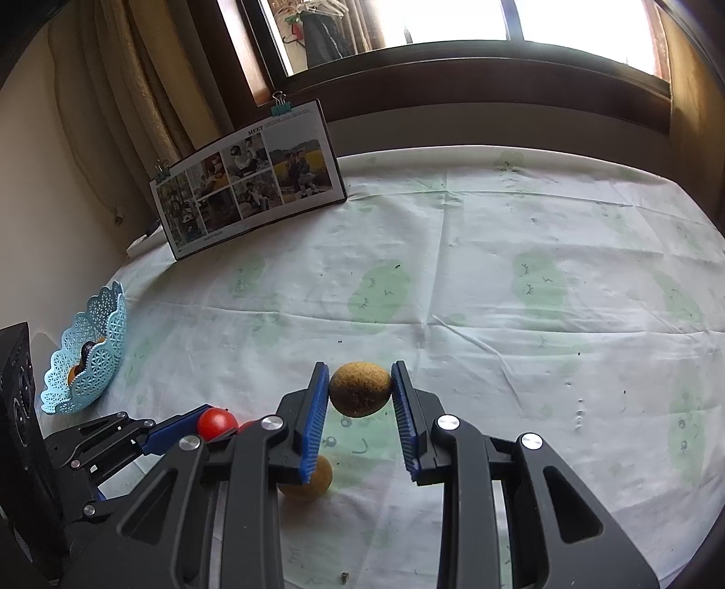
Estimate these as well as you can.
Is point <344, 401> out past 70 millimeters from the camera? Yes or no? Yes
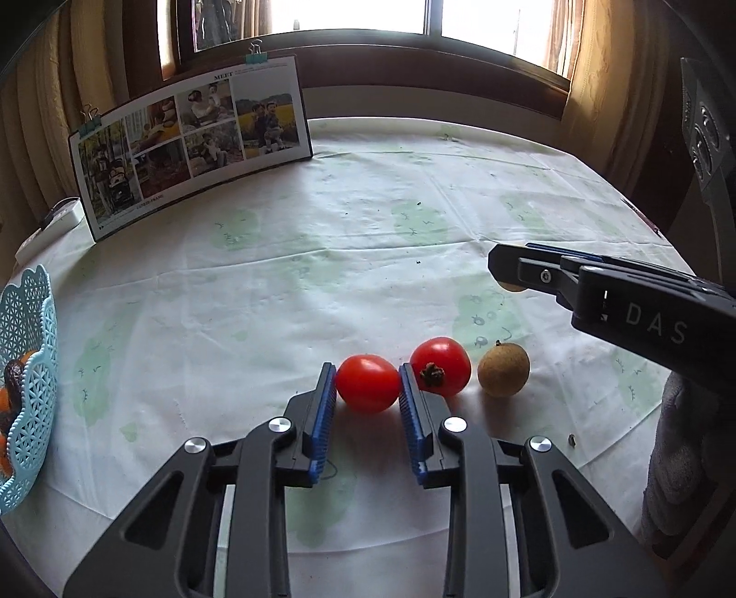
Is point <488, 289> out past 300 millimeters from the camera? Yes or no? No
